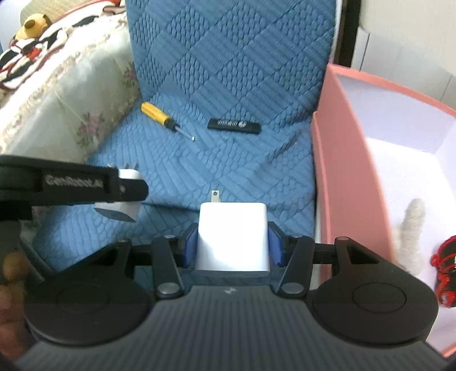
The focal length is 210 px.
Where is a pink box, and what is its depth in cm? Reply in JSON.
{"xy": [384, 139], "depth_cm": 28.5}
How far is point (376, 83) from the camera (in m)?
0.223
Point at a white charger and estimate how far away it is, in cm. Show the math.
Location: (233, 245)
Opposite edges: (198, 238), (268, 240)
Apparent size = √((268 - 198)² + (240 - 238)²) = 70 px
Physical size ≈ 4.1 cm
Depth = focal length · physical size / apparent size = 210 · 4.1 / 70 = 12.3 cm
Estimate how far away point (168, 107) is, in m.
0.372
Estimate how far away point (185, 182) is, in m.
0.264
